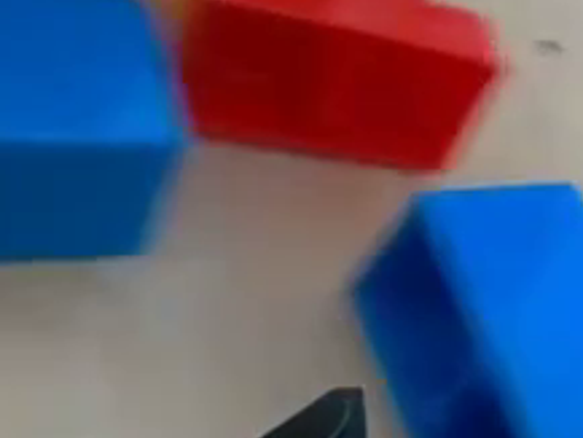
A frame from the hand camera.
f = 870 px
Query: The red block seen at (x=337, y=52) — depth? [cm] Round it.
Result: Approx. 17 cm.
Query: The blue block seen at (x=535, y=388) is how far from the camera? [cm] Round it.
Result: Approx. 13 cm.
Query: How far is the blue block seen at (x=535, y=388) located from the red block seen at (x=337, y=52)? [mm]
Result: Approx. 75 mm.
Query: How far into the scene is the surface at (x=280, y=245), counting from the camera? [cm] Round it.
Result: Approx. 17 cm.
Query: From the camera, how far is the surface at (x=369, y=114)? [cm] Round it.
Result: Approx. 18 cm.
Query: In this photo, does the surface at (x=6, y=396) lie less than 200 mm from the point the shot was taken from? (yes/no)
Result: Yes.
